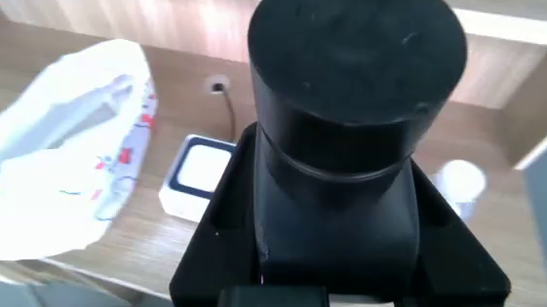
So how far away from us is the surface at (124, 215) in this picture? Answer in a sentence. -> I'd estimate 19 inches.
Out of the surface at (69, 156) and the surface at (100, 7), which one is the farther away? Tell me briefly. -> The surface at (100, 7), I'd say.
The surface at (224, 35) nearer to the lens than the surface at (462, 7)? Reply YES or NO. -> NO
